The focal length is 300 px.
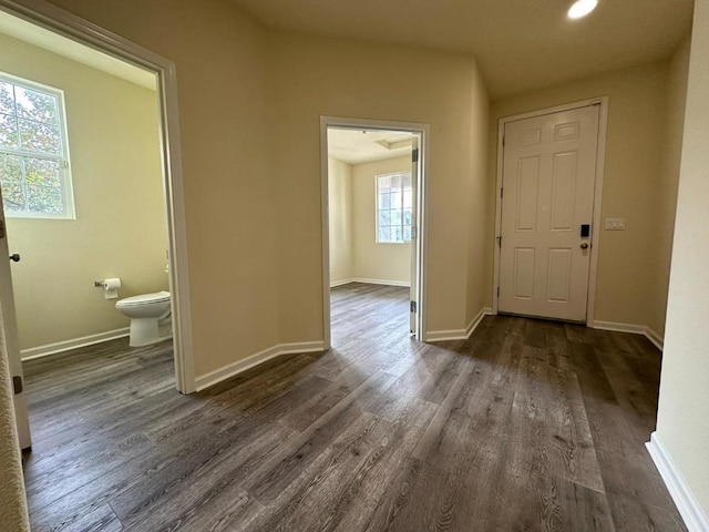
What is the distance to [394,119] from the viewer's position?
2512 mm

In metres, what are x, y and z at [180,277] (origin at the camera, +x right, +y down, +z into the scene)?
(-1.06, 0.07, 1.83)

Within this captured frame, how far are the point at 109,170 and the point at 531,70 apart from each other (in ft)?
13.4

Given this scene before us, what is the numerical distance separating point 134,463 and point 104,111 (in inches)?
119

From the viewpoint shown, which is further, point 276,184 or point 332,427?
point 276,184

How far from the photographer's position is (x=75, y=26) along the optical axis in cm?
141

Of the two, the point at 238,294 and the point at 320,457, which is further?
the point at 238,294

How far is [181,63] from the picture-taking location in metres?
1.79

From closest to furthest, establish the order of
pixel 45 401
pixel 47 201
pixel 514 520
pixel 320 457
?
pixel 514 520 → pixel 320 457 → pixel 45 401 → pixel 47 201

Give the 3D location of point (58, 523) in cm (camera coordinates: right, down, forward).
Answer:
(-104, 90, 105)

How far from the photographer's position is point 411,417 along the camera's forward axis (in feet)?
5.38

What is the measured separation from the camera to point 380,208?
20.2 ft

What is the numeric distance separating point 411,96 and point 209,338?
2459mm

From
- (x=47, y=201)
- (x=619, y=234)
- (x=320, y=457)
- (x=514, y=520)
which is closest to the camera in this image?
(x=514, y=520)

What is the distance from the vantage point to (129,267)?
2975 millimetres

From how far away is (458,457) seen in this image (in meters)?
1.35

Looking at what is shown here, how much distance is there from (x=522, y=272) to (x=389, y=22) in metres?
2.81

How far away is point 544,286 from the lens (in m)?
3.36

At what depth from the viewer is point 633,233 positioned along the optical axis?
115 inches

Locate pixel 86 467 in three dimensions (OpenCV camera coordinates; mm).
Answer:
(-1169, 878, 1312)

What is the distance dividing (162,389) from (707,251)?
2.77m

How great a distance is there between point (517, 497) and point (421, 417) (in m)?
0.56

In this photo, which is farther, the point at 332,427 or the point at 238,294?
the point at 238,294
